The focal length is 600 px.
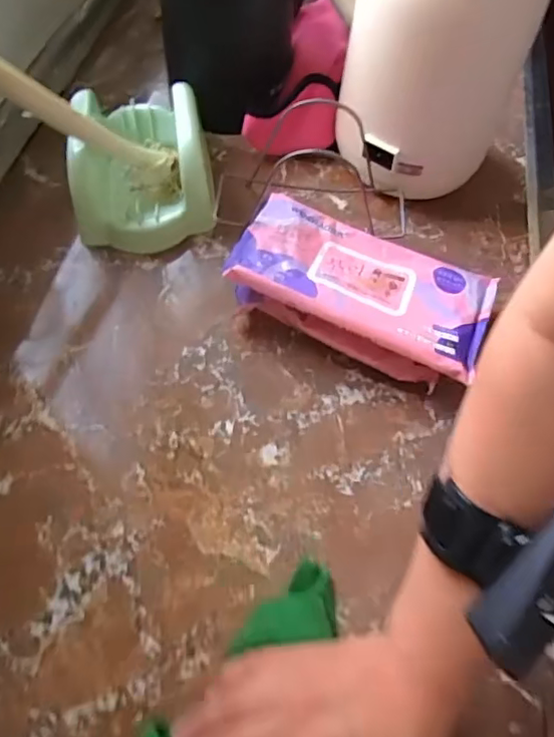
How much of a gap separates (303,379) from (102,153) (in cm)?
26.4

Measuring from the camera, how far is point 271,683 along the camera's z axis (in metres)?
0.39

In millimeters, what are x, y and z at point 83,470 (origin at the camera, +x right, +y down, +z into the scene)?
(-140, 68, 468)

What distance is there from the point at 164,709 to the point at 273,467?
155 millimetres

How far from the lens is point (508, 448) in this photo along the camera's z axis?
0.31 metres

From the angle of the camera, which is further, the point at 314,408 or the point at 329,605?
the point at 314,408

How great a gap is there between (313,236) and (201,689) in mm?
323

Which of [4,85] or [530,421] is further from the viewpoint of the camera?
[4,85]

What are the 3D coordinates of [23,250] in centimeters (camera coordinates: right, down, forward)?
(-23.1, -11.2, 54.6)

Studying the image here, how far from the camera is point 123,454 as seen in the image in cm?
47.2

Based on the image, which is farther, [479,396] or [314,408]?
[314,408]

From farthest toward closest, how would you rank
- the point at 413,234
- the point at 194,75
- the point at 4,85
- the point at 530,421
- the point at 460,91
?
1. the point at 194,75
2. the point at 413,234
3. the point at 460,91
4. the point at 4,85
5. the point at 530,421

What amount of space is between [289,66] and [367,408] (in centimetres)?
40.5

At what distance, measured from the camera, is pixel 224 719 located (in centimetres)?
38.2

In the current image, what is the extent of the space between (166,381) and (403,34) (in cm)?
32.6

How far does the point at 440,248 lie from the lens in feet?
1.83

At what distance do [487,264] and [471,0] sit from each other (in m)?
0.25

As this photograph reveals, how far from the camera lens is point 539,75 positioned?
645 millimetres

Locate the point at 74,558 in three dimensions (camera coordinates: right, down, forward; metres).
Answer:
(-0.134, 0.120, 0.444)

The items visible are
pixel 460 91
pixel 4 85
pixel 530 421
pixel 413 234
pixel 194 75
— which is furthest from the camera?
pixel 194 75

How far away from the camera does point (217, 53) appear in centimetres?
60.8

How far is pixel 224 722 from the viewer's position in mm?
381

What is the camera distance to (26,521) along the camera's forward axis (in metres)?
0.46
